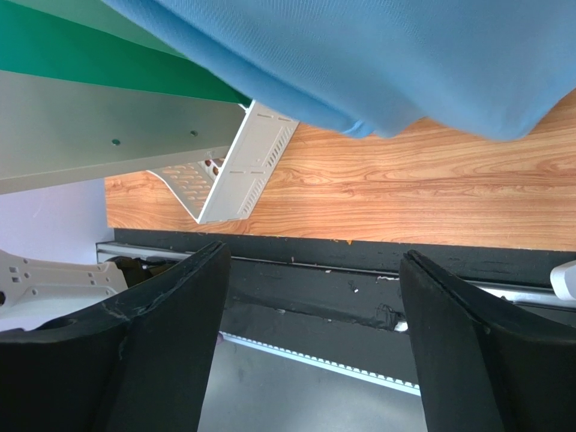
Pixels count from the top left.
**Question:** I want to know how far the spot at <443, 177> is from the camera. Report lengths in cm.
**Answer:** Roughly 38.7 centimeters from the viewpoint.

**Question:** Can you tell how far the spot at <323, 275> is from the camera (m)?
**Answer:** It's 0.490 meters away.

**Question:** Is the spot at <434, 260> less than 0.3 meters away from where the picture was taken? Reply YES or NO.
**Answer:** NO

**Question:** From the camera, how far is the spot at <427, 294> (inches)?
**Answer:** It's about 4.3 inches away.

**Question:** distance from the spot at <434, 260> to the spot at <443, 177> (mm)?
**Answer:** They're about 89 millimeters apart.

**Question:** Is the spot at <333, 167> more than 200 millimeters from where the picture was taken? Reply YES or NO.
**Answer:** YES

